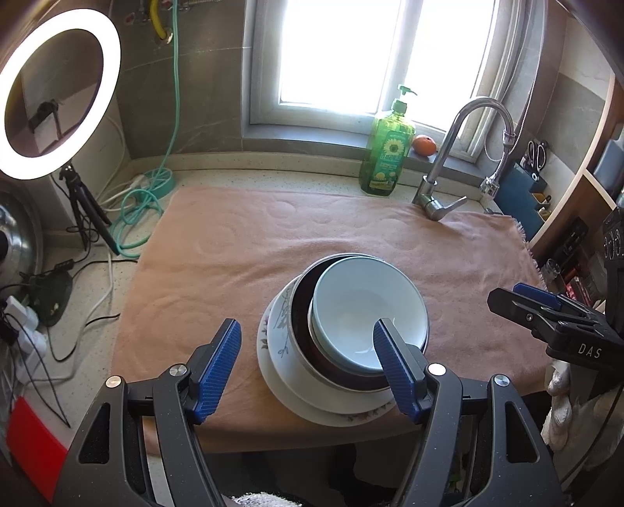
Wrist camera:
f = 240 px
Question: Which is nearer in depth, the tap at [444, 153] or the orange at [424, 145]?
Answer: tap

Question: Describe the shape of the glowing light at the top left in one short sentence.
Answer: The light is shaped like a ring.

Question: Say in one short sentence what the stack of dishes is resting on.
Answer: The stack of dishes is resting on a pinkish-brown cloth.

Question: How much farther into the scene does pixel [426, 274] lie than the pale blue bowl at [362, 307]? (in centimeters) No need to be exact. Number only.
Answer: 18

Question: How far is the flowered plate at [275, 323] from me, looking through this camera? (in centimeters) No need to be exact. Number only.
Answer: 26

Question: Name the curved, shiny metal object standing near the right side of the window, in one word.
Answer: Faucet

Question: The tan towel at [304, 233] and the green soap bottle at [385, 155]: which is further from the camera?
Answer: green soap bottle

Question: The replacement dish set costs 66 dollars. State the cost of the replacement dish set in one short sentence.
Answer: The replacement dish set costs 66 dollars.

